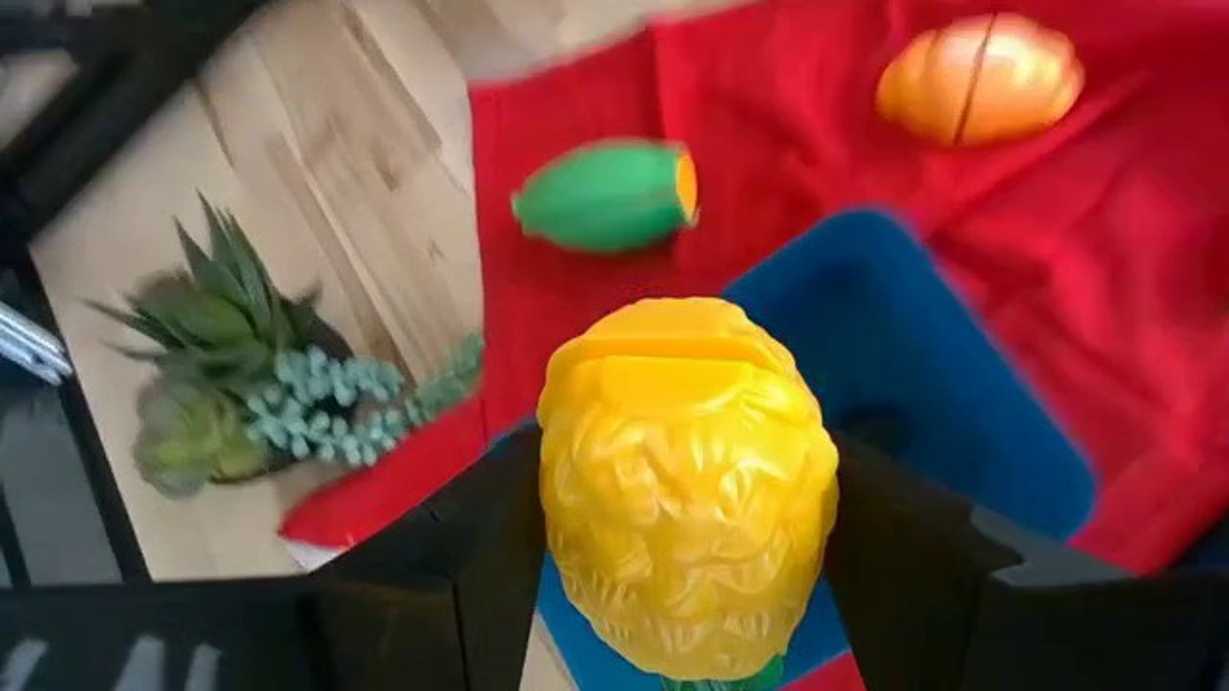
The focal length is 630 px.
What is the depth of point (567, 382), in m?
0.098
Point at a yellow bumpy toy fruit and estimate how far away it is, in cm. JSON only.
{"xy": [688, 452], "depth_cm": 8.0}
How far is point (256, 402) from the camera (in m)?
0.286
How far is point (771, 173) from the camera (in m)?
0.286
